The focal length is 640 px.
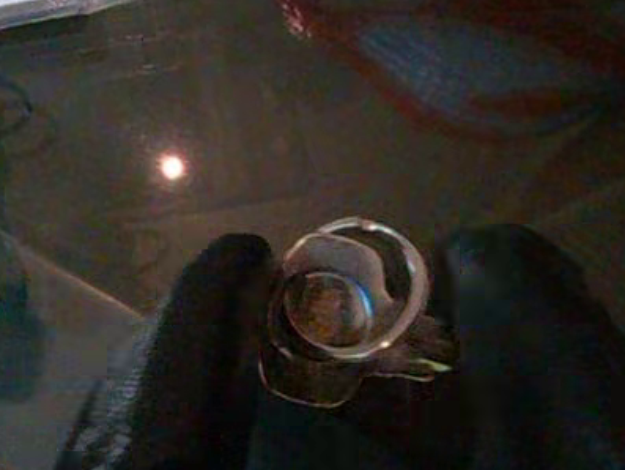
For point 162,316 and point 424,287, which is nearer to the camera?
point 162,316

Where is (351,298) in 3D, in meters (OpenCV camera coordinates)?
(0.006, 0.010, 0.105)

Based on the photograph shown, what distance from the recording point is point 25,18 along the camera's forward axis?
0.372 ft

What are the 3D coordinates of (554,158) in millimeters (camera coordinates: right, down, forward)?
(45, -14, 117)

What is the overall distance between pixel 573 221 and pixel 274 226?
5.3 cm

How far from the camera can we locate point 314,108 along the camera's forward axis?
0.401 ft

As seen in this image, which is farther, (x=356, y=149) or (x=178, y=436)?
(x=356, y=149)

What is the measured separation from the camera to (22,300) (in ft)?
0.38

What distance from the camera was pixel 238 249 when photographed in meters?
0.10

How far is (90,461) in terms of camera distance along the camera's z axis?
0.202ft

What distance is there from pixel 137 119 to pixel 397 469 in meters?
0.08

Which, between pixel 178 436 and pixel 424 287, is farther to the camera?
pixel 424 287

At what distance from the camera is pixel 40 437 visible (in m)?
0.11

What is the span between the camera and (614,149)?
0.12 m

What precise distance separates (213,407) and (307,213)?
0.176ft

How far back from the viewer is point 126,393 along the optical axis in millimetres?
66

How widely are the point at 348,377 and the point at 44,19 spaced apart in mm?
93

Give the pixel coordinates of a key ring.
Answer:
(350, 295)
